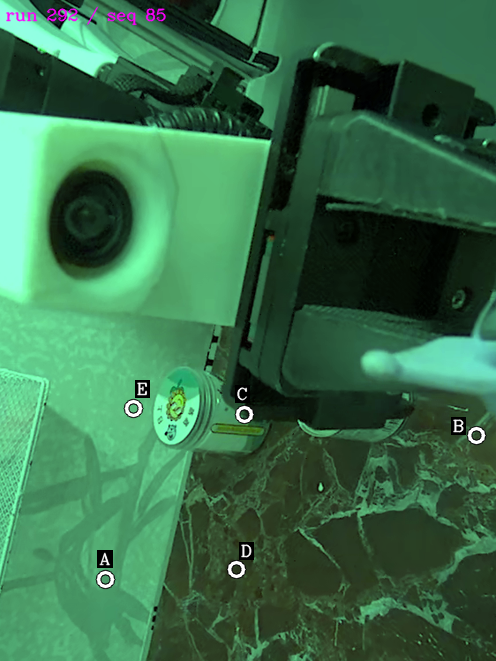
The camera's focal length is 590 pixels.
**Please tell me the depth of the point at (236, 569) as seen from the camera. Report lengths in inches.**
From where the picture was taken, the point at (236, 569) is about 23.8 inches away.

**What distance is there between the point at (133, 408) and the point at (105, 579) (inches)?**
The straight-line distance between the point at (133, 408) and the point at (105, 579) is 8.5 inches.

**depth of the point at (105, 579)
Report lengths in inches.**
The point at (105, 579) is at a depth of 28.7 inches.

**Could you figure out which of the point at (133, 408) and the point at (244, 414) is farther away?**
Of the point at (133, 408) and the point at (244, 414), the one sitting further away is the point at (133, 408).

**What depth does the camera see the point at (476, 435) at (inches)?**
From the lens, the point at (476, 435) is about 17.7 inches away.

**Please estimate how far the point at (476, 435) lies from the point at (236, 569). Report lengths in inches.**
From the point at (476, 435) to the point at (236, 569) it is 11.3 inches.

